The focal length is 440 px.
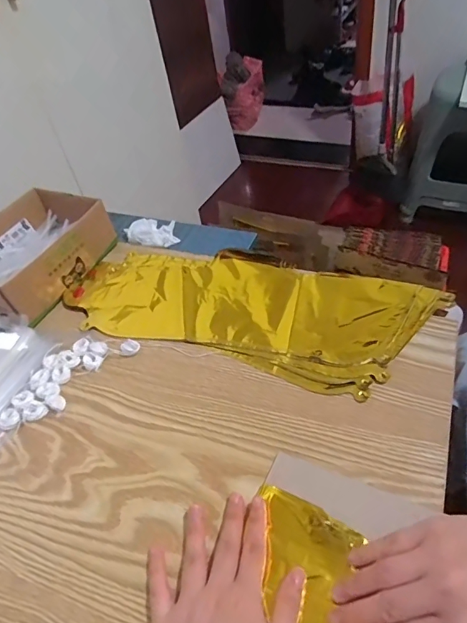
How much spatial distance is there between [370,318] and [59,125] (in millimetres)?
1502

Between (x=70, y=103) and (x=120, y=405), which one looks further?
(x=70, y=103)

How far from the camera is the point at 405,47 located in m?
1.989

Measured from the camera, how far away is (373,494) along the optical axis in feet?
1.165

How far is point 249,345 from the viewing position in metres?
0.482

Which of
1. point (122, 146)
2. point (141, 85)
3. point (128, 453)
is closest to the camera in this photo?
point (128, 453)

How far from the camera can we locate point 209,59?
2411 mm

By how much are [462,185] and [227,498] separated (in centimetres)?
178.8

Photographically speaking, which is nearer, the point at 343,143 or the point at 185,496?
the point at 185,496

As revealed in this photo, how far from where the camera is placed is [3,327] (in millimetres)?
535

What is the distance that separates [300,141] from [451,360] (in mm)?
2429

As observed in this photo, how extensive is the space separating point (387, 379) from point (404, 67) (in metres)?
2.208

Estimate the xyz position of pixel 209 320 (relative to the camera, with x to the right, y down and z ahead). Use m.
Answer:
(-0.027, 0.011, 0.514)

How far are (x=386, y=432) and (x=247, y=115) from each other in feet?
8.579

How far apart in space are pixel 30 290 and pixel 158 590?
0.375 metres

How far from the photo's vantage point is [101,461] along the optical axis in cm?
41.5

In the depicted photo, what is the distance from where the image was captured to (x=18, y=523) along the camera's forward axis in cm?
38.5

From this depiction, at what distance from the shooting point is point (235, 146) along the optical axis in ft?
7.987

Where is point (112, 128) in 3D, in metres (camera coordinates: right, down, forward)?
(-0.432, -0.661, 1.625)

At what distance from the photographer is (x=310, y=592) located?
0.314m

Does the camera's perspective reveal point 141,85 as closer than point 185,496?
No

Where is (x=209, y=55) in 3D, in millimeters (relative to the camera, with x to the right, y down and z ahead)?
(-123, -1388, 2406)

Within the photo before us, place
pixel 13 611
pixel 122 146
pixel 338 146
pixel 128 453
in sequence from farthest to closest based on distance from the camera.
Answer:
1. pixel 338 146
2. pixel 122 146
3. pixel 128 453
4. pixel 13 611
